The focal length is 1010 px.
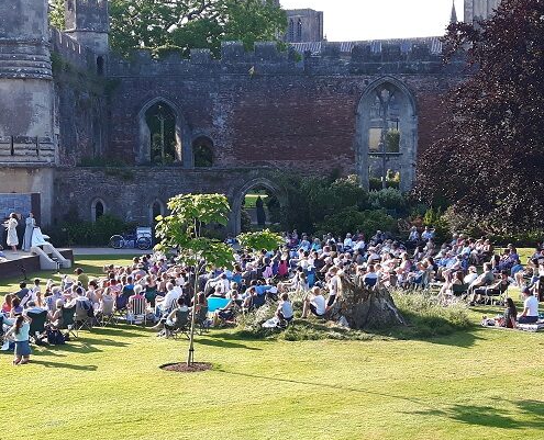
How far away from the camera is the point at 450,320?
21.1 meters

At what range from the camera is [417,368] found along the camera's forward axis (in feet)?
56.5

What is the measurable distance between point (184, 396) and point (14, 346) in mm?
4889

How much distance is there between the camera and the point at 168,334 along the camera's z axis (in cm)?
2058

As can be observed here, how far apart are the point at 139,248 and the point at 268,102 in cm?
1259

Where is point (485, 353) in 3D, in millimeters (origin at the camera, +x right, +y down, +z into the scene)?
(3913, 2461, 18416)

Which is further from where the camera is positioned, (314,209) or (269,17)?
(269,17)

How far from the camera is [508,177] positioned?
1185 inches

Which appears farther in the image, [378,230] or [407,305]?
[378,230]

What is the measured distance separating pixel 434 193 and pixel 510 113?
21.2 feet

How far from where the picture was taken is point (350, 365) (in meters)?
17.5

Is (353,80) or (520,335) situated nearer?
(520,335)

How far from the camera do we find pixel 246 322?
2099cm

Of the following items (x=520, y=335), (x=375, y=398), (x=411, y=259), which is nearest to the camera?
(x=375, y=398)

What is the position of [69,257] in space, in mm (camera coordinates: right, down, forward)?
(-6965, 1289, 34756)

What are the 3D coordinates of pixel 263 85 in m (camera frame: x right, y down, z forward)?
(-0.42, -6.46, 48.36)

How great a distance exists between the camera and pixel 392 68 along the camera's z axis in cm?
4748

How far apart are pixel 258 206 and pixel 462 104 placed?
14.8 m

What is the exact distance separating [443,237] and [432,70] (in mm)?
13248

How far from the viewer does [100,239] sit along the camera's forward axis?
133 feet

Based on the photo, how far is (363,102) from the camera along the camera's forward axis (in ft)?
157

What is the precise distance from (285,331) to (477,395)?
6029 millimetres

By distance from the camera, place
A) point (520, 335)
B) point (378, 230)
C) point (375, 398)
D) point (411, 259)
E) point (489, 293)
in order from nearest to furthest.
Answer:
point (375, 398) → point (520, 335) → point (489, 293) → point (411, 259) → point (378, 230)
